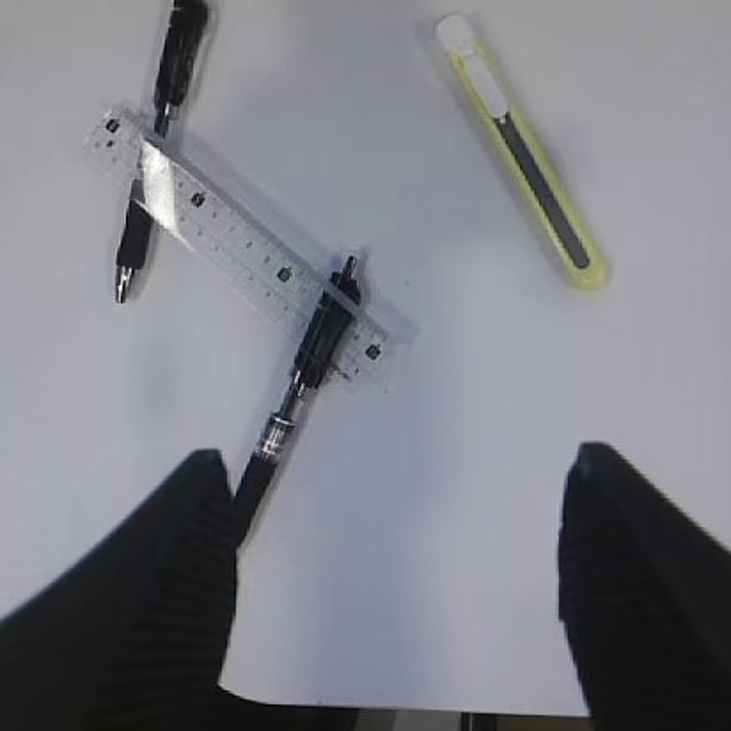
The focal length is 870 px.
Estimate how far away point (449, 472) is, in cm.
36.5
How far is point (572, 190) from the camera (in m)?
0.36
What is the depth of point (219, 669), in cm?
10.8
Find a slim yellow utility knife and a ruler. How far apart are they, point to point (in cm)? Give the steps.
Slim yellow utility knife: pixel (520, 149), depth ≈ 35.9 cm
Ruler: pixel (192, 199), depth ≈ 37.2 cm
Offset across the image ≈ 14.0 cm
Depth offset = 37.2 - 35.9 = 1.3 cm
Straight-line distance = √(offset across the image² + depth offset²) = √(14.0² + 1.3²) = 14.1 cm
